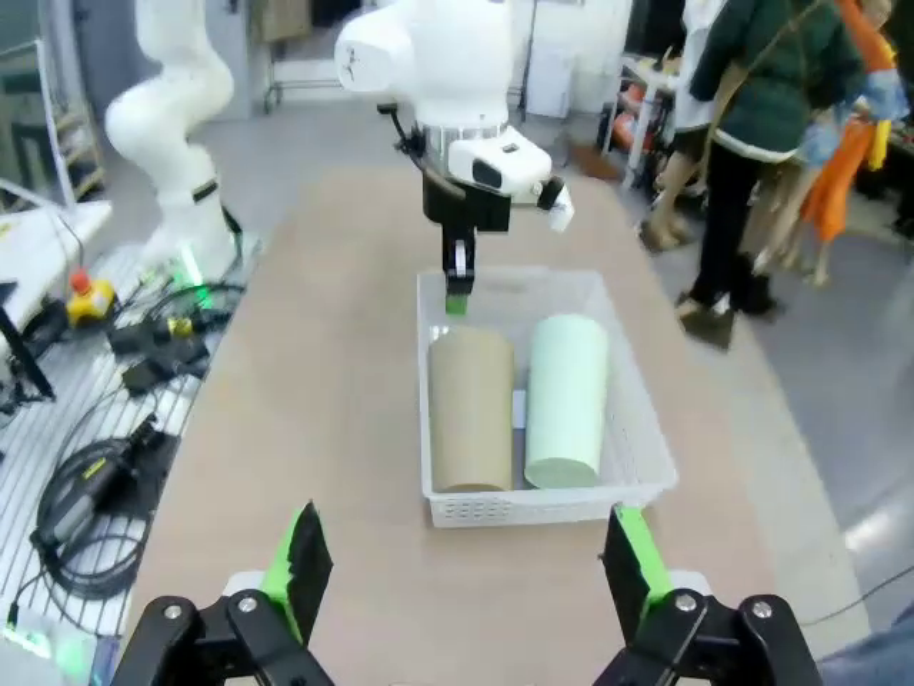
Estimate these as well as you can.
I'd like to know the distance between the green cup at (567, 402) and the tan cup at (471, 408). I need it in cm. Roughly 8.4 cm.
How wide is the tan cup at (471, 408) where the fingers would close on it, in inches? Around 2.9 in, I'd say.
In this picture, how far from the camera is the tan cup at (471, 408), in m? Roughly 0.439 m.
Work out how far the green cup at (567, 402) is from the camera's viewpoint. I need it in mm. It's about 447 mm away.
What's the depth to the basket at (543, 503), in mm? Roughly 397 mm.
